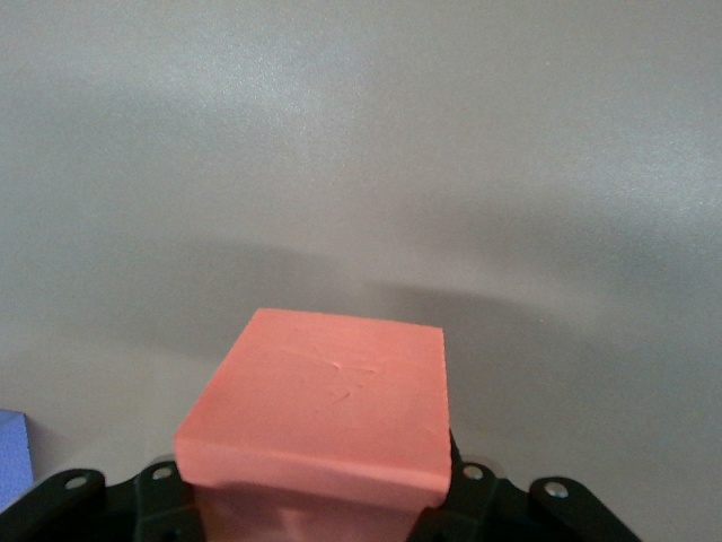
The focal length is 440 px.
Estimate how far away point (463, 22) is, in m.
0.206
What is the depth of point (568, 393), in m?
0.248
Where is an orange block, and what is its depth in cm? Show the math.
Pixel: (319, 422)
Opposite edges: (182, 425), (448, 425)
Size in the image = 448 - 182 = 266 px
Real size ≈ 6.1 cm
Distance from the camera = focal length × real size / size in the image = 440 × 6.1 / 266 = 10.1 cm
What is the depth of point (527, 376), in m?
0.249
